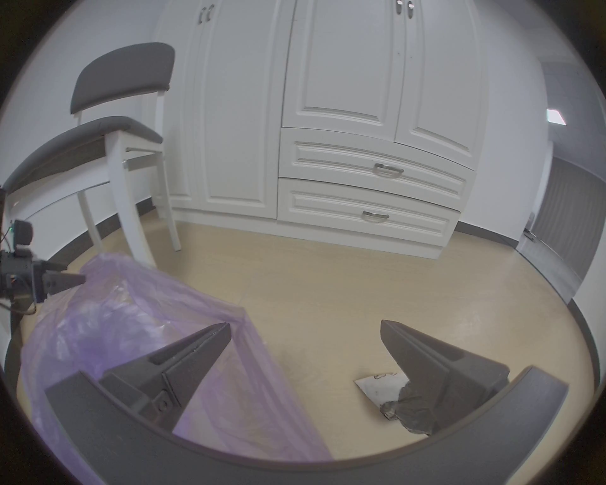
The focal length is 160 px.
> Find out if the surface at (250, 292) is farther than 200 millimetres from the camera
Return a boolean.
true
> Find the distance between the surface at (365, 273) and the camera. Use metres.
approximately 0.563 metres
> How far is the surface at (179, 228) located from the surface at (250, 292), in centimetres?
approximately 60.5 centimetres
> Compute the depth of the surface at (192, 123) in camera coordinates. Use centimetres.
approximately 51.5 centimetres
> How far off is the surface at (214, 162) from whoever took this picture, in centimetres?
approximately 59.8 centimetres
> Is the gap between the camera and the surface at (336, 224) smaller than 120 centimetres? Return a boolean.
true
